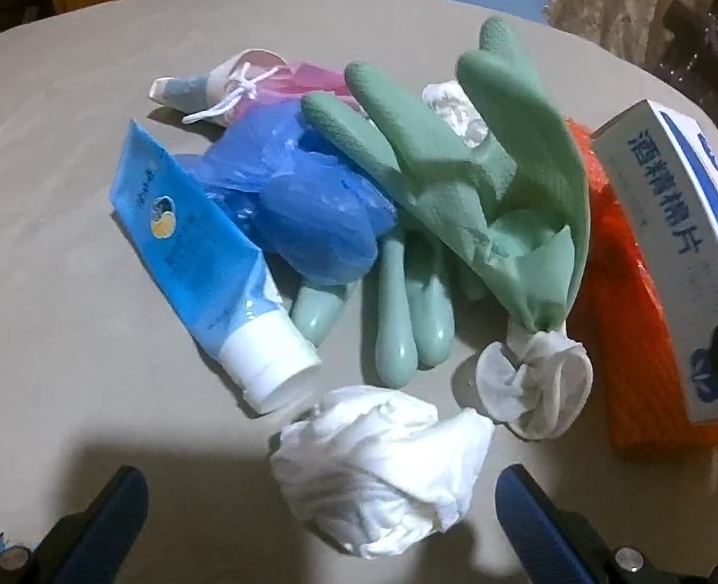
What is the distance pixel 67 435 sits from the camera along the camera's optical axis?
0.422ft

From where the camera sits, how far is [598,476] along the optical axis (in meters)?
0.137

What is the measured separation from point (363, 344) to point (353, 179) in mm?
61

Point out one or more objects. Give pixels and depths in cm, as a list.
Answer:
- tissue wad [375, 468]: 9.2 cm

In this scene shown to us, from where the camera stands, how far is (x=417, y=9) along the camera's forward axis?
1.311ft

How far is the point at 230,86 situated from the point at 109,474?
0.635 feet

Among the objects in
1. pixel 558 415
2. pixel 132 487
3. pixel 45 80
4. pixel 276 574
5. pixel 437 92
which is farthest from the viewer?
pixel 45 80

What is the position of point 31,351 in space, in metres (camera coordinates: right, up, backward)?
(-0.145, -0.021, -0.147)

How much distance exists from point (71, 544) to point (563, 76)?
456 millimetres

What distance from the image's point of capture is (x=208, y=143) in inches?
8.99

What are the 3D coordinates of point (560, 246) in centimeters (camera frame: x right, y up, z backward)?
(6.6, 1.7, -12.9)

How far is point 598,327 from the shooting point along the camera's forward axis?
6.65 inches

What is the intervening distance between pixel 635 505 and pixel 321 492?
0.132 meters

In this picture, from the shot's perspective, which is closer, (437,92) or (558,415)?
(558,415)

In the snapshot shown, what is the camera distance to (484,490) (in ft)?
0.434

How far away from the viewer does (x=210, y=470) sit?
12.9cm

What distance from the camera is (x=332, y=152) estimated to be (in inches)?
6.09

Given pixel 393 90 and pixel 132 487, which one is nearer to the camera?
pixel 132 487
